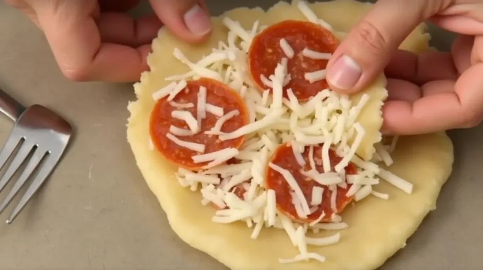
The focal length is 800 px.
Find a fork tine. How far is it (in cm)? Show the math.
Position in the image: (35, 185)
Endpoints: (7, 223), (55, 156)
Size in pixels = sqrt((55 - 7)^2 + (223 - 156)^2) = 82 px
Actual size: about 3.6 cm
Depth = focal length * actual size / size in pixels = 800 * 3.6 / 82 = 35.1 cm
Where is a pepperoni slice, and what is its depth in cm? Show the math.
Position in the image: (209, 140)
Endpoints: (154, 145), (240, 98)
Size in pixels = sqrt((240 - 154)^2 + (145 - 98)^2) = 98 px
Actual size: about 4.1 cm
Depth = focal length * actual size / size in pixels = 800 * 4.1 / 98 = 33.5 cm
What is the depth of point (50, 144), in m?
0.358
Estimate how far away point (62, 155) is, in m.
0.360
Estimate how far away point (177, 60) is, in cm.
35.2
